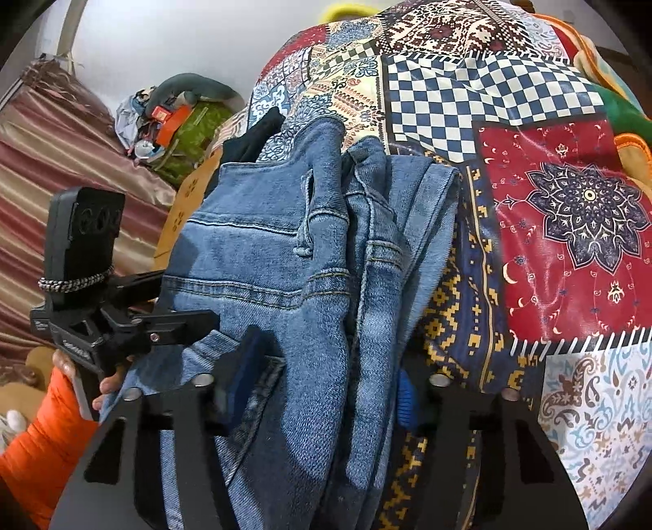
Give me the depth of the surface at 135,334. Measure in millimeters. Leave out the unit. 106
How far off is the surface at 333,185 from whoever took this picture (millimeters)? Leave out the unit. 115
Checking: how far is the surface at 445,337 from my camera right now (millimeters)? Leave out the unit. 114
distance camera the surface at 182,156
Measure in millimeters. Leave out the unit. 1331
